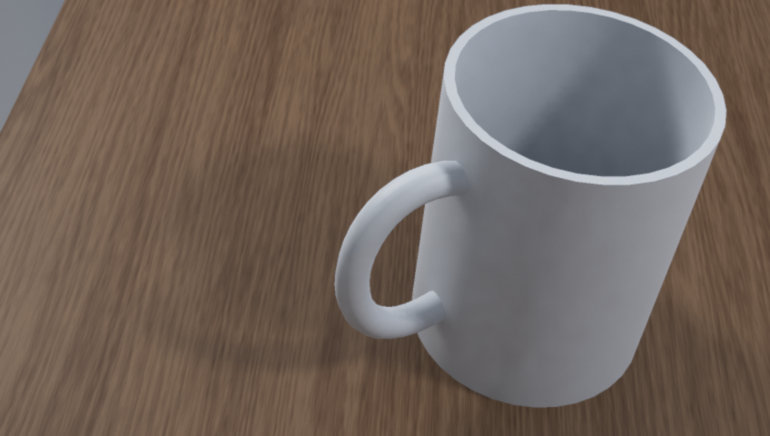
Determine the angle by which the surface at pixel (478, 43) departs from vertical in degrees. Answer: about 0 degrees
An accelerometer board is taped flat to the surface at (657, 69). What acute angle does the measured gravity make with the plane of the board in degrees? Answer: about 0 degrees
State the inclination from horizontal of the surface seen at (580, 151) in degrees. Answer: about 90 degrees
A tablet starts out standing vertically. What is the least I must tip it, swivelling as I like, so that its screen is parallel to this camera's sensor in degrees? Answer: about 46 degrees
